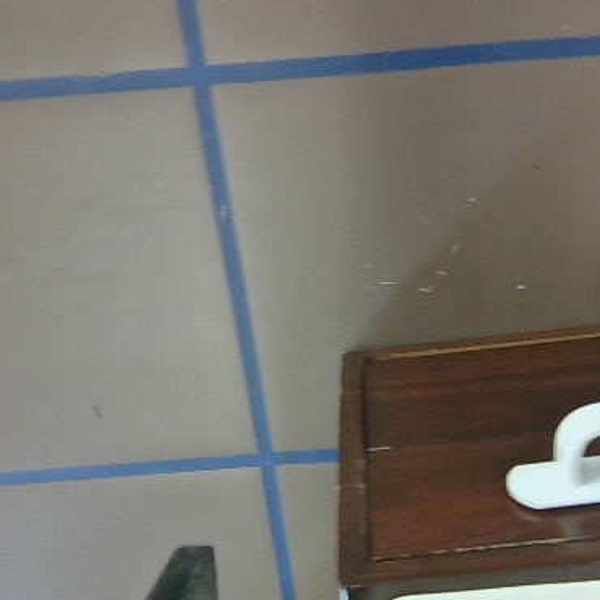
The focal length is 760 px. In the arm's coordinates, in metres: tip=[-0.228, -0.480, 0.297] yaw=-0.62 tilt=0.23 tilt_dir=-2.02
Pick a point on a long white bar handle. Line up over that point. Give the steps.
Long white bar handle: at (568, 480)
Spot straight below the gripper: (397, 210)
Gap right in the picture ≈ 0.063 m
Gap up in the picture ≈ -0.072 m
Picture right, in the arm's axes = (cos(yaw), sin(yaw)) = (cos(-0.62), sin(-0.62)) = (0.814, -0.581)
Picture up, in the arm's axes = (-sin(yaw), cos(yaw)) = (0.581, 0.814)
Move = gap right × picture right + gap up × picture up = 0.063 × (0.814, -0.581) + (-0.072) × (0.581, 0.814) = (0.009, -0.095) m
New position = tip + move = (-0.228, -0.480) + (0.009, -0.095) = (-0.219, -0.575) m
Length of the move = √(0.009² + (-0.095)²) = 0.095 m
Lined up before the move (within 0.02 m)? 0.095 ≥ 0.02, so no
